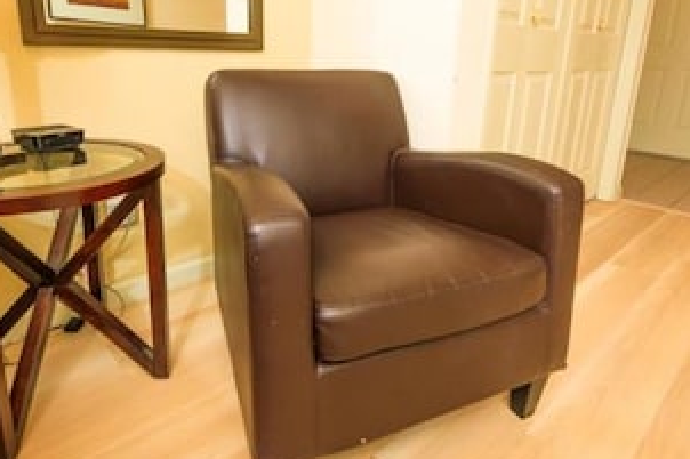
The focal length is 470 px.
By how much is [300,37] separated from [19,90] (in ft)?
2.97

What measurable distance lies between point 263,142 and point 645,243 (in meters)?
1.81

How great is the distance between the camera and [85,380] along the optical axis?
1.22 m

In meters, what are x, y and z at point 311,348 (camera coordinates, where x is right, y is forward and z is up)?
(-0.06, 0.80, -0.18)

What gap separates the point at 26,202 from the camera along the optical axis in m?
0.78

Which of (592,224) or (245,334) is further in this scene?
(592,224)

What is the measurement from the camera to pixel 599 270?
1879 millimetres

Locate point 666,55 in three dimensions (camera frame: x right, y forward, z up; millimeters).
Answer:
(2470, 3530, 1378)

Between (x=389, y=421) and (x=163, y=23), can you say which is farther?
(x=163, y=23)

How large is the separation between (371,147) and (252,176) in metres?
0.50

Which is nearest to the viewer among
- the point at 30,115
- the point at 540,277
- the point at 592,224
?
the point at 540,277

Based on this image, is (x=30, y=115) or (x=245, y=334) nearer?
(x=245, y=334)

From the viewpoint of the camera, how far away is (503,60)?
1.54 metres

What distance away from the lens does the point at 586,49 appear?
205 cm

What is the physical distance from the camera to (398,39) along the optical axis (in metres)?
1.42

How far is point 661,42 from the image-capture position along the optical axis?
3522mm

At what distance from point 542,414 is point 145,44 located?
4.63ft

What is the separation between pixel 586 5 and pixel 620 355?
1.43 m

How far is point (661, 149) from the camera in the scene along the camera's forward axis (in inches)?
148

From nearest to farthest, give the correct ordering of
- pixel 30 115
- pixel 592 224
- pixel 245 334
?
pixel 245 334 < pixel 30 115 < pixel 592 224

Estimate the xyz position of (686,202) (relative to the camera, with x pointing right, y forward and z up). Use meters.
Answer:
(1.91, 2.71, 0.19)

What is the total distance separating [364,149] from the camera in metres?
1.29

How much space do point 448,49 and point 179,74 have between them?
2.69ft
